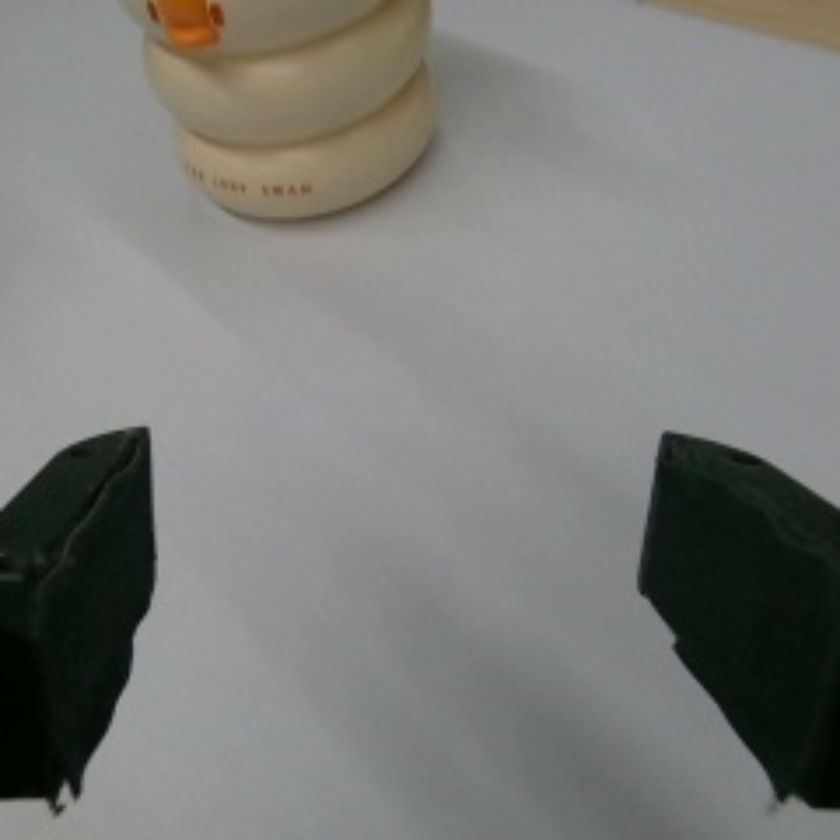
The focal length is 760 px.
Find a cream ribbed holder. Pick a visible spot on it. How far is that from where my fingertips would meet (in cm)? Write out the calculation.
Where the fingertips would meet: pixel (384, 464), depth ≈ 11.2 cm
Cream ribbed holder: pixel (292, 85), depth ≈ 23.7 cm
Ahead = object depth − fingertip depth = 23.7 − 11.2 = 12.5 cm
Right of the fingertips ≈ -1.9 cm
Down from the fingertips ≈ -11.1 cm
Total distance = √(ahead² + right² + down²) = √(12.5² + (-1.9)² + (-11.1)²) = 16.8 cm
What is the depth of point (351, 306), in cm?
25.8
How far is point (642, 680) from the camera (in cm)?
17.4
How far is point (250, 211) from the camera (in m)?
0.281
